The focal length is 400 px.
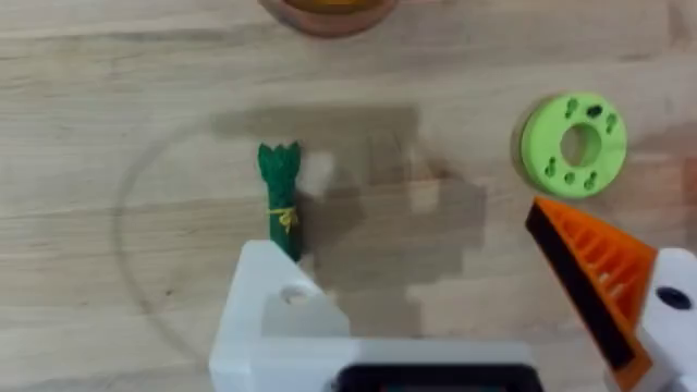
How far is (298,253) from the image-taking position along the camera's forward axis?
0.336 meters

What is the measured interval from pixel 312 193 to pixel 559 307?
0.255 m

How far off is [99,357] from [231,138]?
21.7 cm

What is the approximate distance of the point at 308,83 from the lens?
0.335 metres

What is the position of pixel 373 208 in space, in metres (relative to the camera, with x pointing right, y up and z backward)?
(0.024, -0.008, -0.349)

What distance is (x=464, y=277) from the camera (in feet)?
1.185

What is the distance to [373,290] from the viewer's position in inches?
13.94

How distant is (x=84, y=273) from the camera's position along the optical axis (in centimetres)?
33.1

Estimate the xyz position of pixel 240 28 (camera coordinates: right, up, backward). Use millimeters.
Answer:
(-87, 141, -326)

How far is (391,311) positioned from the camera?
35.7 cm

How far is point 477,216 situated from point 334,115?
6.13 inches

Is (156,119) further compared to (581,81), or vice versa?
(581,81)

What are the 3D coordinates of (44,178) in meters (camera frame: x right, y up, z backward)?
(-0.245, 0.018, -0.322)

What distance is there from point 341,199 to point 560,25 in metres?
0.246

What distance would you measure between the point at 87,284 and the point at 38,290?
0.128 ft

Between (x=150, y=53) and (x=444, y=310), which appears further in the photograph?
(x=444, y=310)

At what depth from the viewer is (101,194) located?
0.327m

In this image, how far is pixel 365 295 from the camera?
0.354 metres

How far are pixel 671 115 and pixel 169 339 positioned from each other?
49.4 cm

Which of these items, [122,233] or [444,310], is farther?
[444,310]

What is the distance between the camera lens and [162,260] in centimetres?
33.6
